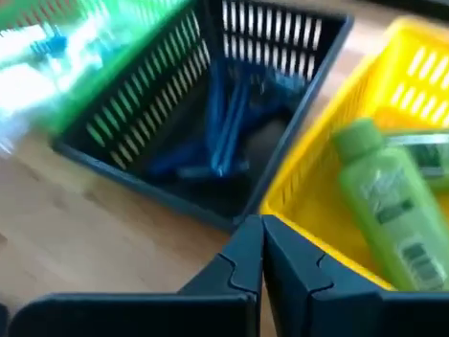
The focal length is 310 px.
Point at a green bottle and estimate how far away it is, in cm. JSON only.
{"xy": [419, 257], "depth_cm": 13.8}
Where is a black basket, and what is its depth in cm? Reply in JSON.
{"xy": [144, 116], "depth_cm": 20.5}
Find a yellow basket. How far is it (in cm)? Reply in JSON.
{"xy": [443, 79], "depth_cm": 18.5}
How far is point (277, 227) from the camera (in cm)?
9.2
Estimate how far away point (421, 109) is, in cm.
20.3
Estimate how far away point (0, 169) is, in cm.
21.5
